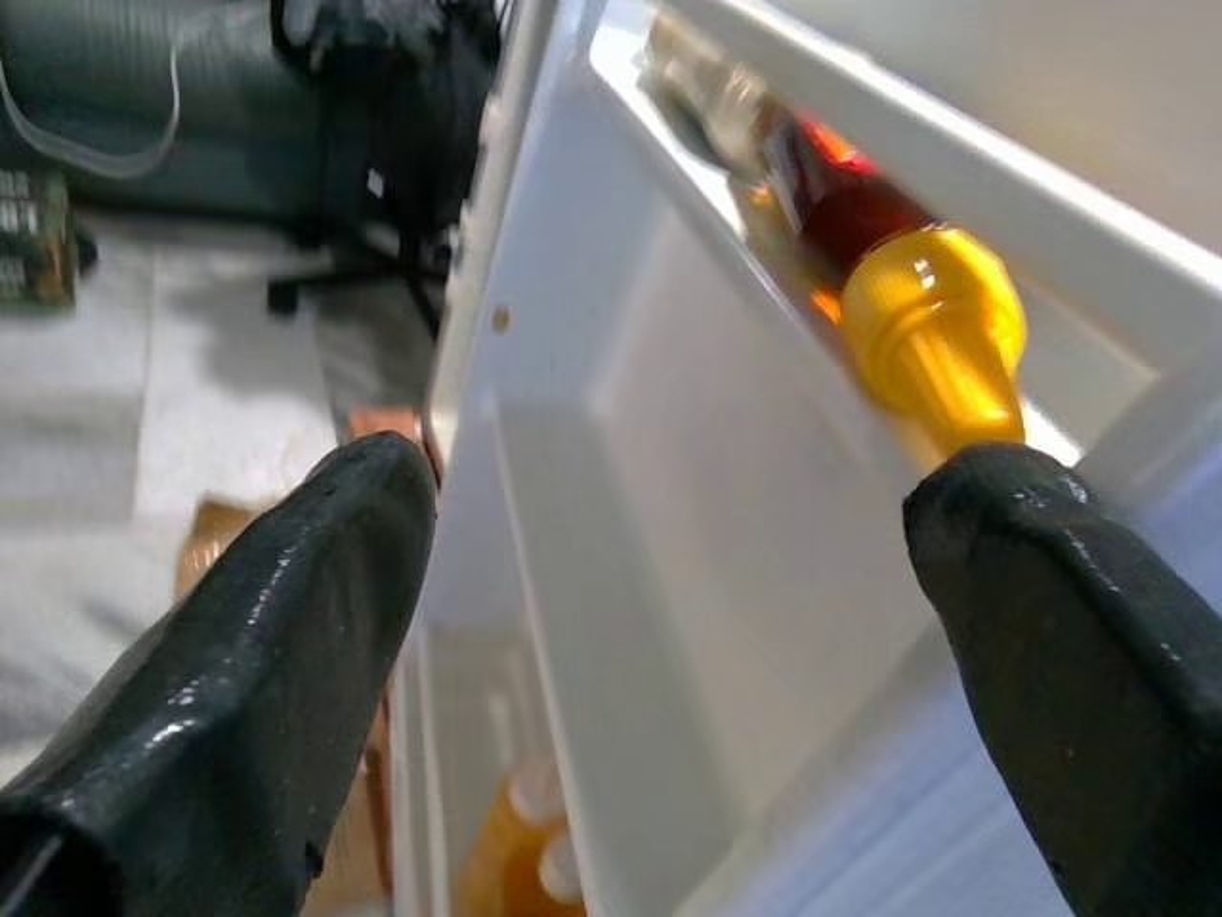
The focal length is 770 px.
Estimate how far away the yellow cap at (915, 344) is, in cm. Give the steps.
Real size ≈ 3.5 cm
Edges: (855, 354), (1024, 326)
Size in the image = √((1024 − 855)² + (354 − 326)²) = 171 px
Depth = focal length × real size ÷ size in the image = 770 × 3.5 ÷ 171 = 15.8 cm
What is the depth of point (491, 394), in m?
0.506
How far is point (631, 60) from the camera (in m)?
0.373
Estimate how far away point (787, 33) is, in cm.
22.7
